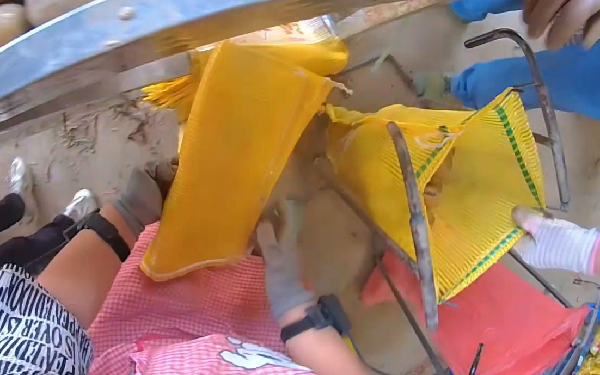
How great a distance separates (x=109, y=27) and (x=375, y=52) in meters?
0.94

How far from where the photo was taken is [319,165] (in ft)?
3.29

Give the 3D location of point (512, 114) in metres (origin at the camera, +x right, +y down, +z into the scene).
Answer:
(0.266, -0.078, 0.347)

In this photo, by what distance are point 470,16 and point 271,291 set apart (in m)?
0.94

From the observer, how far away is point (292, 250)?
49.3 cm

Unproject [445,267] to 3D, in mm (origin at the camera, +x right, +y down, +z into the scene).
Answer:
(206, 119, 436)

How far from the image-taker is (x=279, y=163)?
47.4cm

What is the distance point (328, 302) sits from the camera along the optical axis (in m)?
0.48

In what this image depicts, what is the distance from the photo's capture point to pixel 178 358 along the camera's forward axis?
258 mm

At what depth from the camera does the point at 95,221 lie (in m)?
0.37

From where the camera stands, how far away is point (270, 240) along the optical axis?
1.465 ft

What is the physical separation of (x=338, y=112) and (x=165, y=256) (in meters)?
0.64

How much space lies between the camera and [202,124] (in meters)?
0.39

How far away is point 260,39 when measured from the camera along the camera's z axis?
0.57 meters

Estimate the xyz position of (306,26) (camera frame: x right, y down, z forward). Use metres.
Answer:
(0.018, -0.348, 0.667)
